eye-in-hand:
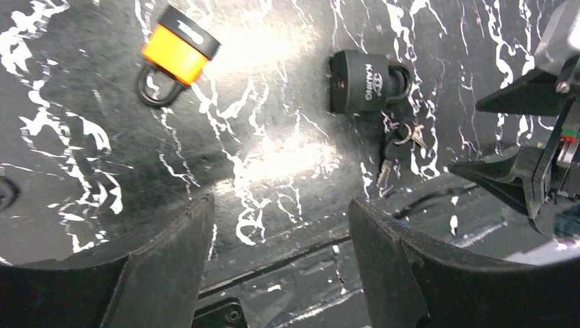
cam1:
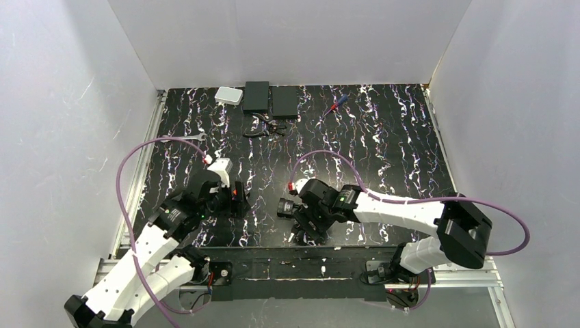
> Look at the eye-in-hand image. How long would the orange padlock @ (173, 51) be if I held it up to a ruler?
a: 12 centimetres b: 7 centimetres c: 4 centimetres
b
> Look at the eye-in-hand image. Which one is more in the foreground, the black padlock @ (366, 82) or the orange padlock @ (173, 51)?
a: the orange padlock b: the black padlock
a
